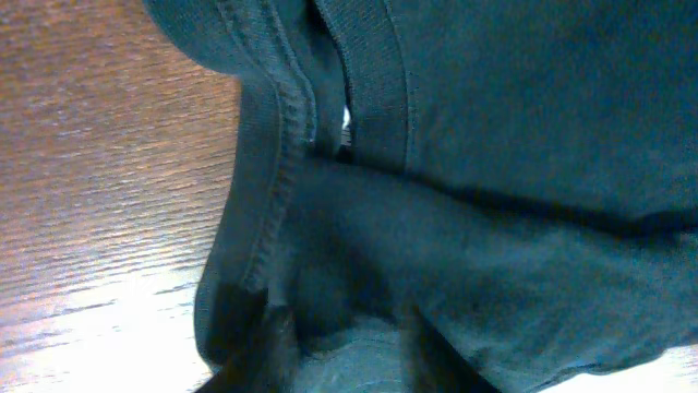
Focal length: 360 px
Q: What is the depth value of the spot at (x=539, y=318)?
[A] 0.236 m
[B] 0.135 m
A: [B] 0.135 m
Q: What is the depth value of the spot at (x=430, y=145)?
[A] 0.237 m
[B] 0.113 m
A: [B] 0.113 m
Q: What is the depth value of the spot at (x=505, y=153)?
[A] 0.183 m
[B] 0.283 m
[C] 0.119 m
A: [C] 0.119 m
Q: What is the depth value of the spot at (x=678, y=112)?
[A] 0.189 m
[B] 0.118 m
A: [B] 0.118 m
Q: What is the depth value of the spot at (x=557, y=93)?
[A] 0.113 m
[B] 0.197 m
A: [A] 0.113 m
Q: What is the depth value of the spot at (x=109, y=326)?
[A] 0.208 m
[B] 0.124 m
[C] 0.349 m
A: [B] 0.124 m
